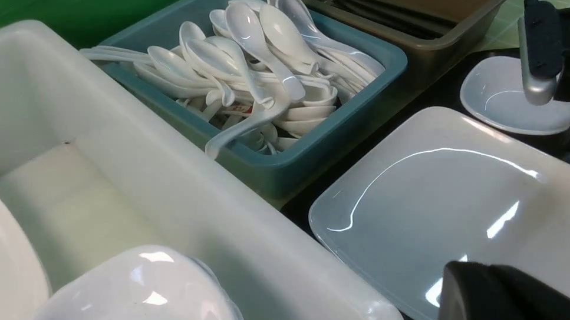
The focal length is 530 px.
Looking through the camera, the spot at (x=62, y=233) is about five hundred fifty-eight millimetres away.
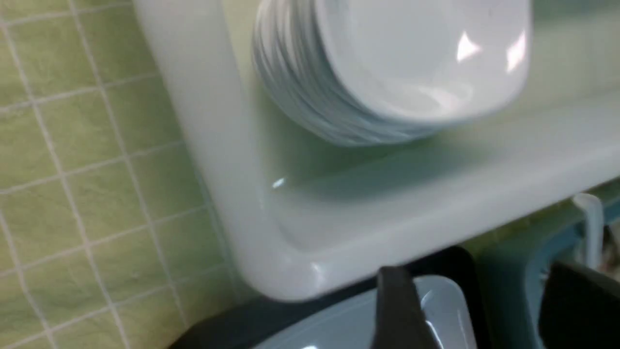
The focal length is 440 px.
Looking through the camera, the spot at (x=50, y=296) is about two hundred seventy-seven millimetres away.
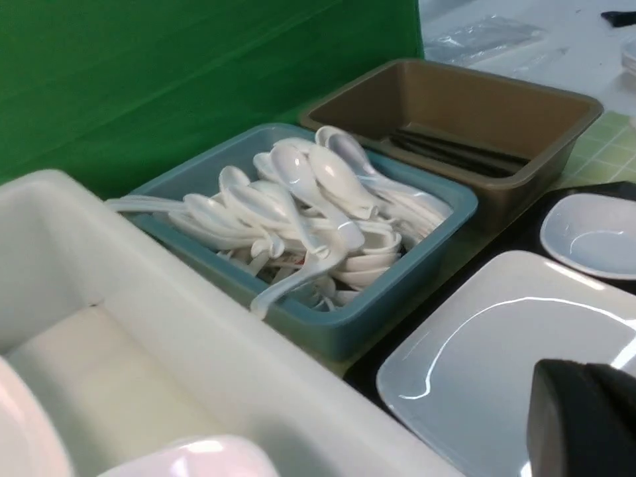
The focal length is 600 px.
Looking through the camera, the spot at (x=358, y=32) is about eight hundred thirty-two millimetres away.
